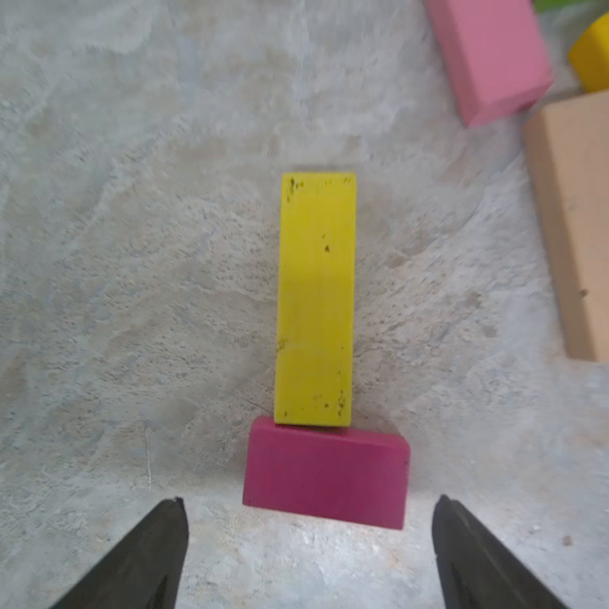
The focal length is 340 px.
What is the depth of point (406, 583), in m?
0.129
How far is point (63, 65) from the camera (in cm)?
14.3
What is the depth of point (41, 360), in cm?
14.1
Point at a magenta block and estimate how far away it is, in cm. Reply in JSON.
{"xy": [322, 472], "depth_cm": 11.6}
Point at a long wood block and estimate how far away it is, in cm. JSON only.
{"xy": [579, 136], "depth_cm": 12.0}
